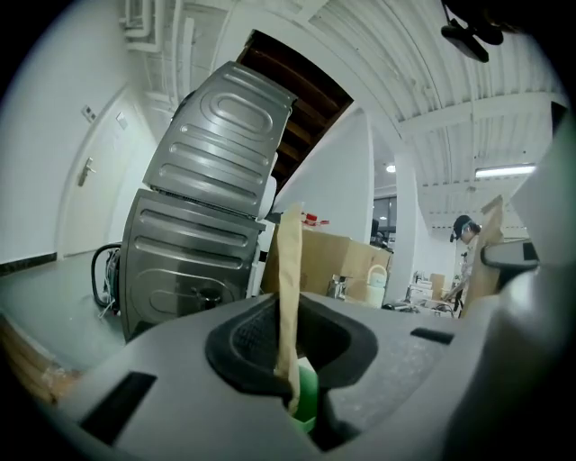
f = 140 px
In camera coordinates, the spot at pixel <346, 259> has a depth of 0.46 m.
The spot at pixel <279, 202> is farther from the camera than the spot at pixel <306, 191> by 0.65 m.
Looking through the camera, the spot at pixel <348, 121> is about 1.34 m away.
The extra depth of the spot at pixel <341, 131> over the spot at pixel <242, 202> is 0.89 m.
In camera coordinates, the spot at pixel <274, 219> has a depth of 1.29 m.
